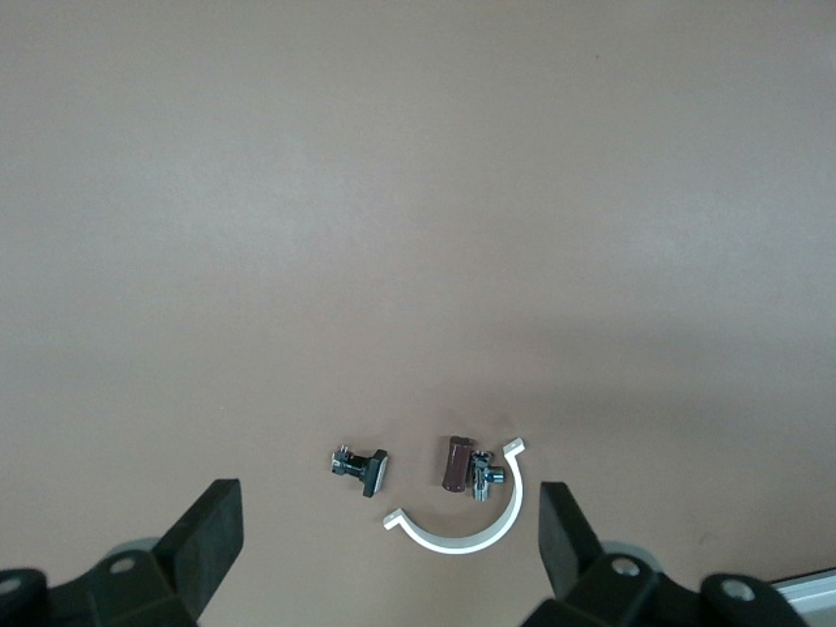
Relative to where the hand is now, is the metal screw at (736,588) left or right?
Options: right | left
right
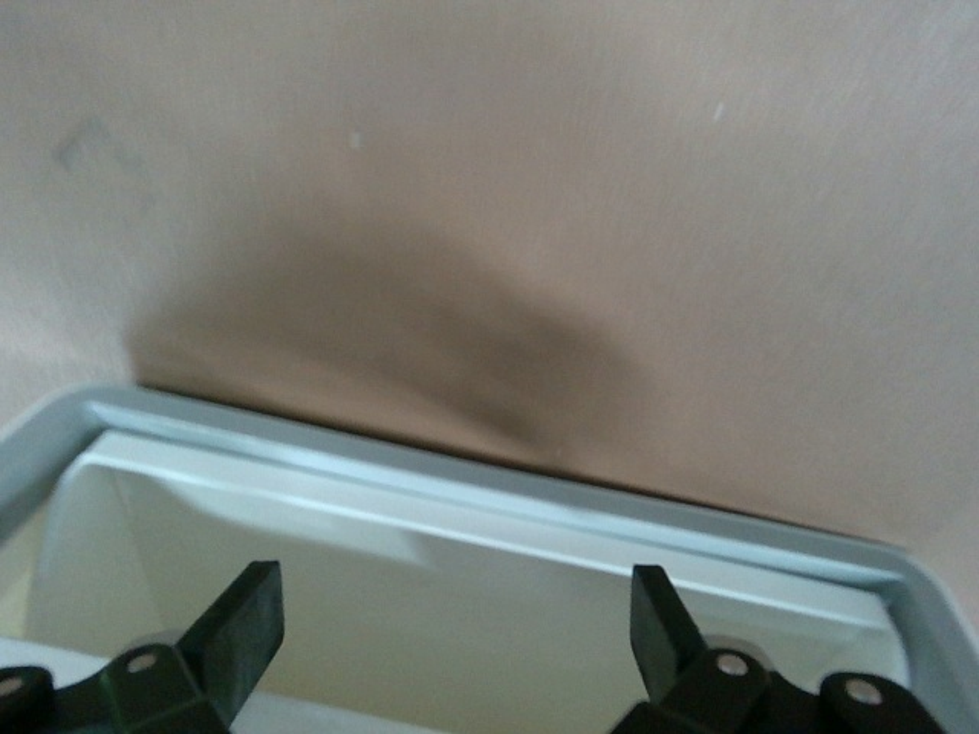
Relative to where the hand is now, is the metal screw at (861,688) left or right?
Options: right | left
right
